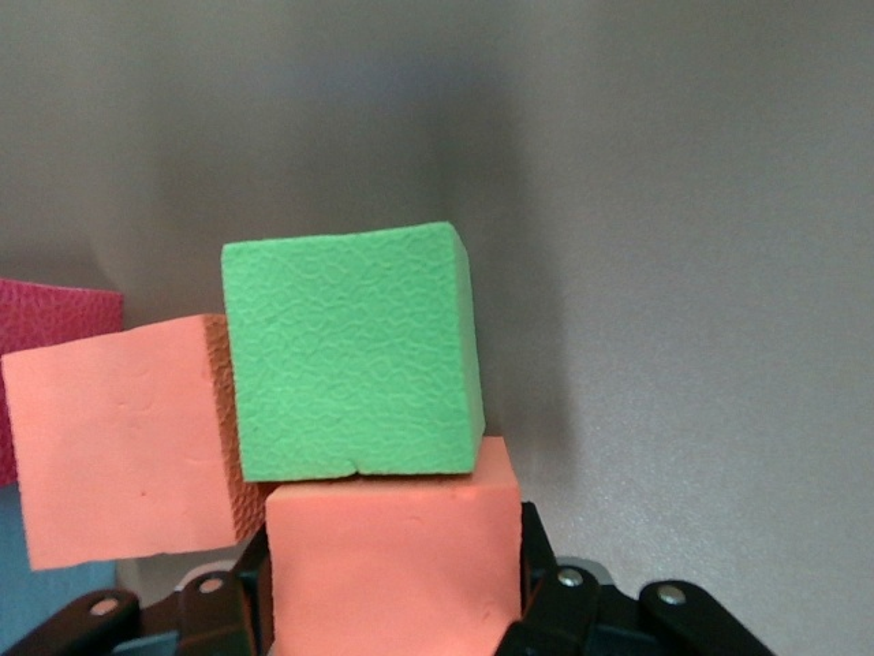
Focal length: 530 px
> If this photo were rotated 180 degrees, would the green block located at (350,327) end up to the right or left of the orange block located at (123,417)?
A) left
B) right
A)
> If every pixel's y is replaced by the image height minus y, which side of the orange block located at (123,417) does the green block located at (350,327) land on, right or left?
A) left
B) right
B)
